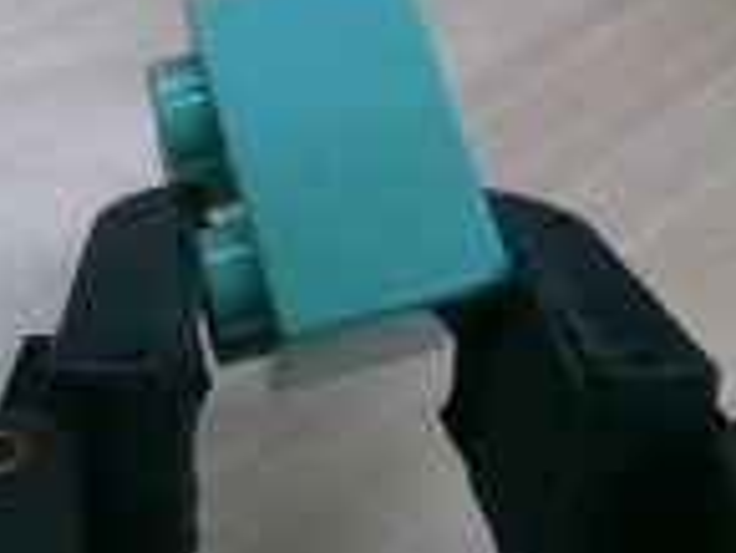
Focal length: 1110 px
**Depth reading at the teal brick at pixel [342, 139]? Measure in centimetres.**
9.1

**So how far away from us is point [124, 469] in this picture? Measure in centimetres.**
7.5

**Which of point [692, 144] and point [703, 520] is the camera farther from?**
point [692, 144]

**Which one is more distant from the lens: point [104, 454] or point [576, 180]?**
point [576, 180]

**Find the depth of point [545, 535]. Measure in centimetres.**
8.4

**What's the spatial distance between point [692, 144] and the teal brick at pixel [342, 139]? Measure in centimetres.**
10.4

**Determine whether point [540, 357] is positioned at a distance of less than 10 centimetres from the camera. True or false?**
True

